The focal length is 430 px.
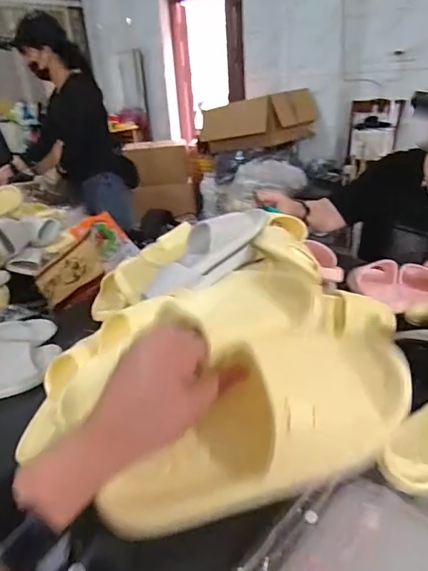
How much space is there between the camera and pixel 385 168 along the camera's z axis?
114.4cm

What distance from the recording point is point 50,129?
78.12 inches

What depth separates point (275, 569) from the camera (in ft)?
1.416

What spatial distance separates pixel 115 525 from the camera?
296mm

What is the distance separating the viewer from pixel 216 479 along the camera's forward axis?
31.5 centimetres

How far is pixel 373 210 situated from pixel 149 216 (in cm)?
65.5

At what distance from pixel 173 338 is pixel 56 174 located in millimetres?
2034

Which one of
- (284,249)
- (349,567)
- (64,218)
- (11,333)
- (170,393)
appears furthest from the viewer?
(64,218)

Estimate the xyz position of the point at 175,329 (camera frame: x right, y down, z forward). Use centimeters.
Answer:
(-3.0, 3.5, 33.6)

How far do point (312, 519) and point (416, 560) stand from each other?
0.106 m

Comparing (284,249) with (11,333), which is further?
(11,333)

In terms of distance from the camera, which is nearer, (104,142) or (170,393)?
(170,393)

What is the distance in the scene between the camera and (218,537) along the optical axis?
0.528 meters

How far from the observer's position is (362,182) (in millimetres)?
1213

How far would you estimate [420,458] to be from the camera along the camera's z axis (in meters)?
0.514

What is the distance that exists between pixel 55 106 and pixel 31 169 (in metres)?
0.413

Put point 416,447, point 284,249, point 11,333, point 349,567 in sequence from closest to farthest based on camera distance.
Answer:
point 349,567 < point 416,447 < point 284,249 < point 11,333

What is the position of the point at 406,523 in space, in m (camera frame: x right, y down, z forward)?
(0.202, 0.249, 0.447)

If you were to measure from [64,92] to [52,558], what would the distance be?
2044 mm

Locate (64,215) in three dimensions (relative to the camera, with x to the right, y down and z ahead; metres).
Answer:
(-0.680, -0.317, 1.937)

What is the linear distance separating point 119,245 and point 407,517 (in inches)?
37.60

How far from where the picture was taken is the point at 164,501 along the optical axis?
309 mm

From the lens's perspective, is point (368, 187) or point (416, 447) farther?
point (368, 187)
